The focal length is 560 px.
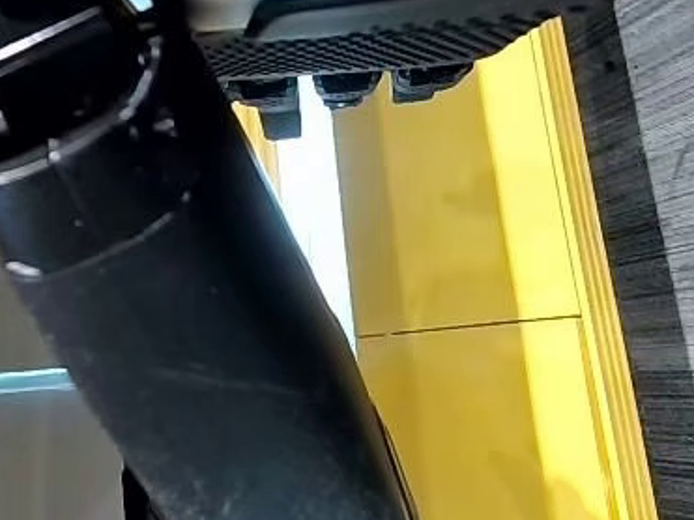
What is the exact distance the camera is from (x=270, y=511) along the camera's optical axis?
8.5 centimetres

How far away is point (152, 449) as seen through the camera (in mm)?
74

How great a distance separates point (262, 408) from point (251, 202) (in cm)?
2.8

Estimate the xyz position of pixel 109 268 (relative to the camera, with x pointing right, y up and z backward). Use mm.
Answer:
(-27, -1, -62)

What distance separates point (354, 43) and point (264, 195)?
0.024 meters

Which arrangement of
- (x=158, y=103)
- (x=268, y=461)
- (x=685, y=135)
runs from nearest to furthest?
(x=158, y=103), (x=268, y=461), (x=685, y=135)

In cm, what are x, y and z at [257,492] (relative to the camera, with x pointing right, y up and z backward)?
(-1.3, -3.3, -8.3)

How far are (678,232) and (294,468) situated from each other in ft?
2.634

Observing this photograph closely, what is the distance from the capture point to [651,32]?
781 millimetres

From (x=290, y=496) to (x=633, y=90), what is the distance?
864 mm

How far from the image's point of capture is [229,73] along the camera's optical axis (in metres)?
0.084

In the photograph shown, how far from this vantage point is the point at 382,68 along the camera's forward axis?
0.092 m

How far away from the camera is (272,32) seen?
6.5cm

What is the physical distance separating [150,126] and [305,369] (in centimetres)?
3.9

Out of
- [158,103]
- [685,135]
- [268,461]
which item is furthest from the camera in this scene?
[685,135]

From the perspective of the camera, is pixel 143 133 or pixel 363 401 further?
pixel 363 401

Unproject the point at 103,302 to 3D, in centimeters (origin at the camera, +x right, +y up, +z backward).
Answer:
(-2.8, -0.5, -6.3)

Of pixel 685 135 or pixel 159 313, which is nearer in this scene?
pixel 159 313

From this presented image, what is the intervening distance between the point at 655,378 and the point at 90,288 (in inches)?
33.84

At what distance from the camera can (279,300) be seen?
74 mm

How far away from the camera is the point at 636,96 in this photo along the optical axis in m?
0.802

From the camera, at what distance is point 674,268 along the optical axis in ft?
2.524
